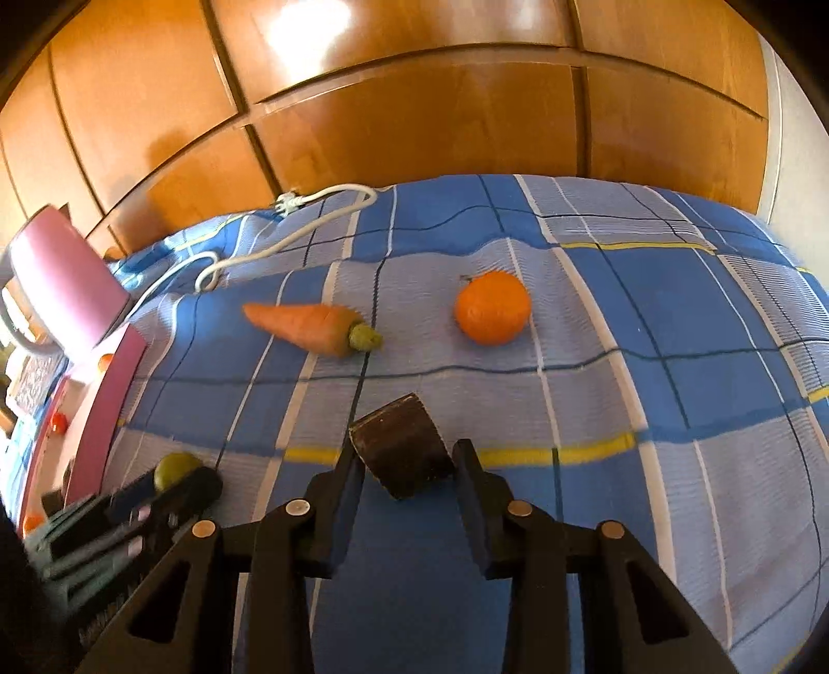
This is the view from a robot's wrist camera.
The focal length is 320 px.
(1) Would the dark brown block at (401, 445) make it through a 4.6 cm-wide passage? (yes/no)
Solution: yes
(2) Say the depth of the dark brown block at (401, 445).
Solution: approximately 10.4 cm
